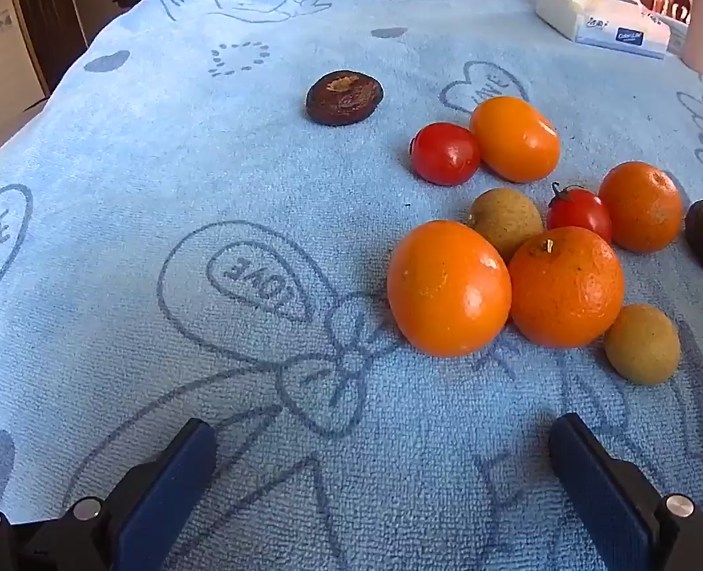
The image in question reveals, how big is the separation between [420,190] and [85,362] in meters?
0.151

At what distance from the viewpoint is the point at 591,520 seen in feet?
0.234

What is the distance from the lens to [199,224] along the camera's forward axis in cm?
16.9

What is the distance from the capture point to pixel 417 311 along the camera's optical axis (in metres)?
0.108

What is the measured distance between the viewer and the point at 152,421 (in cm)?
11.2

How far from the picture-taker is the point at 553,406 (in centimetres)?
10.6

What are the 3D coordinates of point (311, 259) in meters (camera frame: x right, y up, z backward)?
(-0.015, 0.010, -0.153)

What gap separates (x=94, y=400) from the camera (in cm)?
11.6

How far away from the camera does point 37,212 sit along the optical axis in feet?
0.515

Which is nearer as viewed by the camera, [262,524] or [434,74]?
[262,524]

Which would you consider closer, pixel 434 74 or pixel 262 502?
pixel 262 502

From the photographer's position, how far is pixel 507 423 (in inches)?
4.12

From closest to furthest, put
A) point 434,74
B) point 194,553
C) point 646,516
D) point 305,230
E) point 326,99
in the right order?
point 646,516
point 194,553
point 305,230
point 326,99
point 434,74

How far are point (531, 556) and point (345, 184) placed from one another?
0.157 meters

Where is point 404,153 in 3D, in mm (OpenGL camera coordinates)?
(25, 64, -189)

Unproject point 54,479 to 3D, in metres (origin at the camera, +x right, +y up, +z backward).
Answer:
(-0.100, -0.061, -0.097)

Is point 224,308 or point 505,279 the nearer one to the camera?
point 505,279

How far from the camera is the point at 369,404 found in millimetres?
112

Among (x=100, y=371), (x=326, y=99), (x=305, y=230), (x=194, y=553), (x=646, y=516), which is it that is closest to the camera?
(x=646, y=516)

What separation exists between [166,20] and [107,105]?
0.154m

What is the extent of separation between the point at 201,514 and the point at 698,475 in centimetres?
15.0

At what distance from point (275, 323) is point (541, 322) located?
0.084 metres

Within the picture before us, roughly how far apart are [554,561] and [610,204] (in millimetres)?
131
